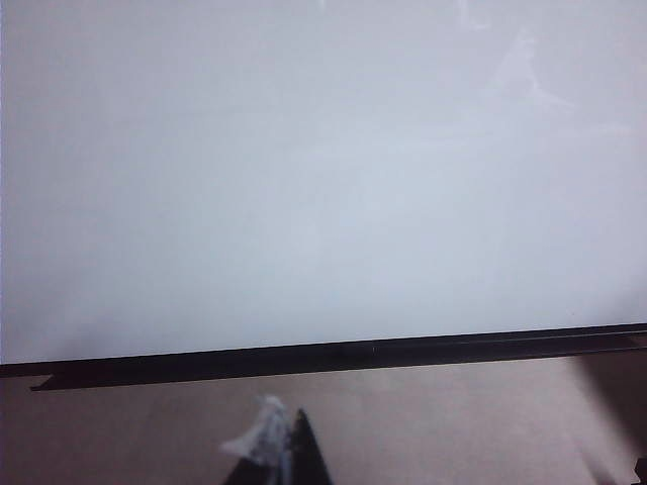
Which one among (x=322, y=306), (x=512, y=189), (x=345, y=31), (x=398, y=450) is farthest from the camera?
(x=398, y=450)

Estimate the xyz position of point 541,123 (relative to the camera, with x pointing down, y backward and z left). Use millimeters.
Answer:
(-100, -384, -174)

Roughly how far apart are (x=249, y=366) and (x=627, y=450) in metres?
0.884

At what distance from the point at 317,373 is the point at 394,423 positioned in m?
0.192

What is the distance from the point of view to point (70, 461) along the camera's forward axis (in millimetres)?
513

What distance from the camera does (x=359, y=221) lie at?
421mm

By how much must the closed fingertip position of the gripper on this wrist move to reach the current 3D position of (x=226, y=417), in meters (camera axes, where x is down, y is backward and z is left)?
(0.147, -0.393, 0.102)

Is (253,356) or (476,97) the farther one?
(253,356)

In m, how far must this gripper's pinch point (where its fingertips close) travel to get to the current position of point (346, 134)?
0.319

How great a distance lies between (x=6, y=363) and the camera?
48.9 centimetres

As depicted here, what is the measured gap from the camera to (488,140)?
15.31 inches

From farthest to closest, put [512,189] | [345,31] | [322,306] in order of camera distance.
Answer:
[322,306], [512,189], [345,31]

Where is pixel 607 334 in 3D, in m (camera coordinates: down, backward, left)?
(0.094, -0.476, -0.284)

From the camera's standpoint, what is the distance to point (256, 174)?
40.1cm

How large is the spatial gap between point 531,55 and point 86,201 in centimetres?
39.3

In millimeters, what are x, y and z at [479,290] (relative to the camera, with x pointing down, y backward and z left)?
(46, -455, -146)

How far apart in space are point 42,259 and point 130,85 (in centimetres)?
19.2

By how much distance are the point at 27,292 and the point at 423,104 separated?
0.410 metres

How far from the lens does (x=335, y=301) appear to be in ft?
1.506

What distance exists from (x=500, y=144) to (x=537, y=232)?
96 mm

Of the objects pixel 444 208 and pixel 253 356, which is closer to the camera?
pixel 444 208

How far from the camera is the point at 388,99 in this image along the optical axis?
14.65 inches

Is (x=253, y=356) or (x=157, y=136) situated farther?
(x=253, y=356)

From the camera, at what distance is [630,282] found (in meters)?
0.456

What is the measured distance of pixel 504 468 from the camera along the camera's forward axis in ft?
2.108

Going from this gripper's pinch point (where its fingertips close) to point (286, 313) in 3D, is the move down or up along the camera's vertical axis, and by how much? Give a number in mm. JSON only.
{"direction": "down", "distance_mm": 33}

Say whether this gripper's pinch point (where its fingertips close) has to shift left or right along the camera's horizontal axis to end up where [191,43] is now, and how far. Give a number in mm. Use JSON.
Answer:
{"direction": "left", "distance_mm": 99}
